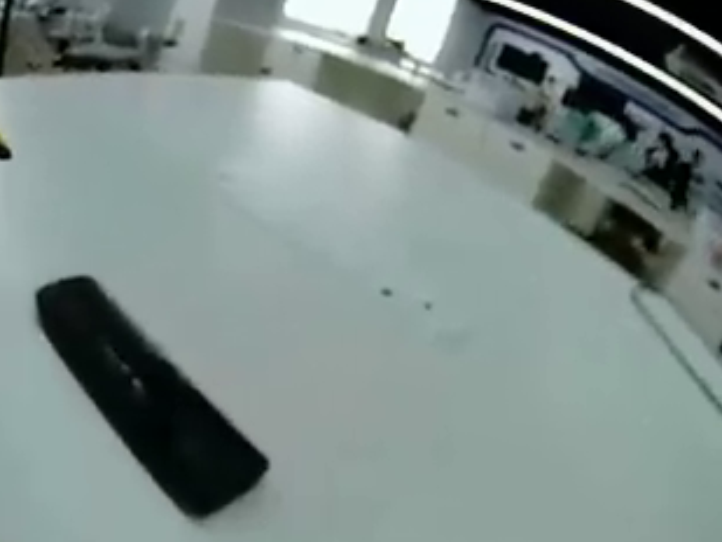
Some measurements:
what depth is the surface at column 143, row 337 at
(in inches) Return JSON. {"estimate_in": 9}
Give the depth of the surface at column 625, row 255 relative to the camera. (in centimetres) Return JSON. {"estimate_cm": 287}
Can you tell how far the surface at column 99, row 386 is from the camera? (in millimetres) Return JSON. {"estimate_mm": 191}
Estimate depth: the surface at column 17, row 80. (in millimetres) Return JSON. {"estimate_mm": 574}
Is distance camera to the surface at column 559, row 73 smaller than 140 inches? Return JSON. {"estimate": false}
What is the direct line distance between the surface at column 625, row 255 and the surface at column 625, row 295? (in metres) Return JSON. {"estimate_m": 2.58}
